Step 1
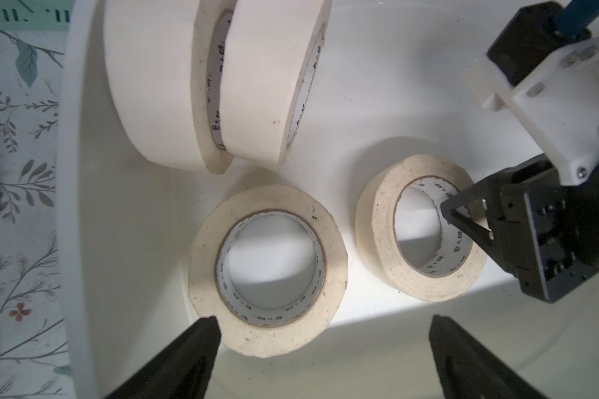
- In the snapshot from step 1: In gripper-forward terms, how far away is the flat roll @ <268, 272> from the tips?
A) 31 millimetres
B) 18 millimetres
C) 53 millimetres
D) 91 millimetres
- D
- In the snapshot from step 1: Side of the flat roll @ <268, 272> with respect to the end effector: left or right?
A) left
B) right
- A
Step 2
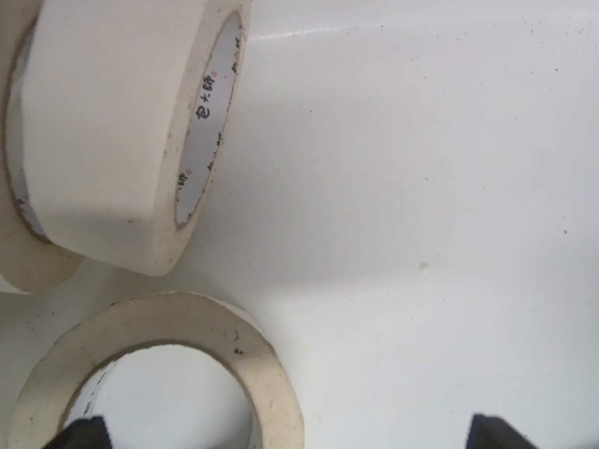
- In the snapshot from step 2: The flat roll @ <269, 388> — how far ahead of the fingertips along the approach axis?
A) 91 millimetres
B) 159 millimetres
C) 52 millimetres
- C
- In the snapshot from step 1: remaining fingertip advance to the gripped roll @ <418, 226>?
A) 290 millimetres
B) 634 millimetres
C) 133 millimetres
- C
